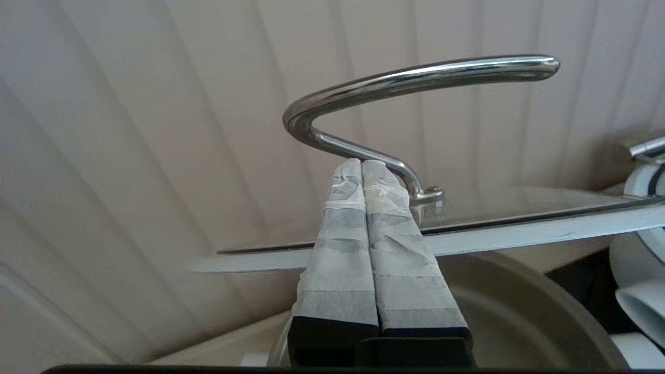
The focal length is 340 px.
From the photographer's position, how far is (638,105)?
18.88 inches

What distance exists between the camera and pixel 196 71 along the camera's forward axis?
325mm

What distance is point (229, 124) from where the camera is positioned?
366 millimetres

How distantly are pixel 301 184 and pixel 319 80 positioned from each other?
13.5cm

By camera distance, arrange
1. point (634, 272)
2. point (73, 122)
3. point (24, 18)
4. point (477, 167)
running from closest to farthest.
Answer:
point (24, 18)
point (73, 122)
point (634, 272)
point (477, 167)

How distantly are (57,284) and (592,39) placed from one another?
0.721 metres

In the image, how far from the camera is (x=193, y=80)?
0.329 metres

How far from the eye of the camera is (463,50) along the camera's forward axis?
38.4 centimetres

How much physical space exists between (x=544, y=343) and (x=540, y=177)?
0.273 metres

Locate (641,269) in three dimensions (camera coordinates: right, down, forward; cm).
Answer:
(33.7, 8.5, 37.1)

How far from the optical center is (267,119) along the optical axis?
0.375m

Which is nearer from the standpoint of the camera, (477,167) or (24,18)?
(24,18)

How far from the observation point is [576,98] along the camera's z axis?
1.498 feet

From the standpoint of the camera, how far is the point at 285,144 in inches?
15.77

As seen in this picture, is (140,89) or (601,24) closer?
(140,89)

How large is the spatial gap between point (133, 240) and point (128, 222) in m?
0.028

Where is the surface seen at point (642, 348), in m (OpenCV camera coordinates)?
(0.278, 0.141, 0.306)

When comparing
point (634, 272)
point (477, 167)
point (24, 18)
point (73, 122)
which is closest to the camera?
point (24, 18)

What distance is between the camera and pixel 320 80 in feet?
1.197

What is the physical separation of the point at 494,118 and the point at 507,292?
22.4 cm

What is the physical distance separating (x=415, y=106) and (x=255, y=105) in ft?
0.619

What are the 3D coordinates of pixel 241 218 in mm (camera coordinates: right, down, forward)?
(-121, 34, 441)

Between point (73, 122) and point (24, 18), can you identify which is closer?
point (24, 18)
